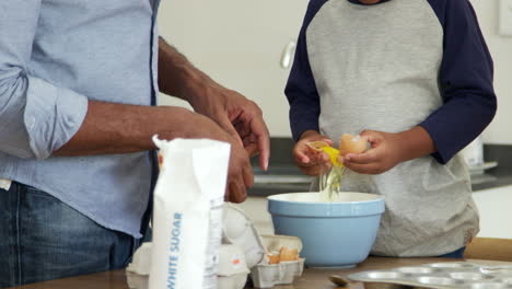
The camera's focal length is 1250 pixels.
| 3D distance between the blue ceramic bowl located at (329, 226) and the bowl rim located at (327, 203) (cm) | 4 |
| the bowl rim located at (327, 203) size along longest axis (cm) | 21 |
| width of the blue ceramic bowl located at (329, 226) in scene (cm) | 19 |
